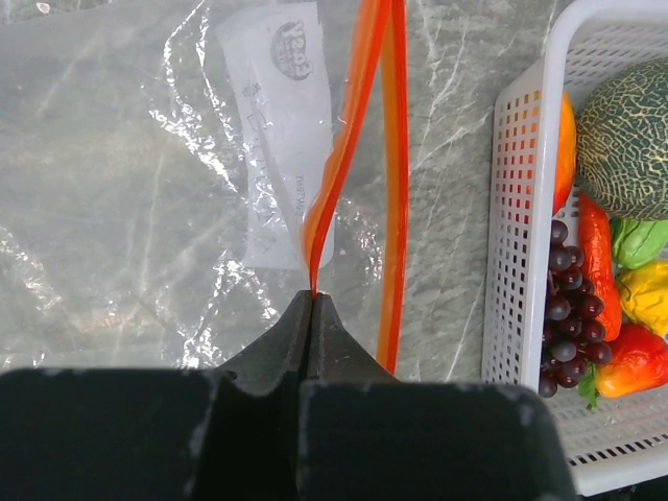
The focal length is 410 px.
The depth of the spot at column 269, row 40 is 29 cm.
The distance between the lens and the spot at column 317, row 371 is 8 cm.
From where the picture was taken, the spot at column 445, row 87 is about 33 cm away.
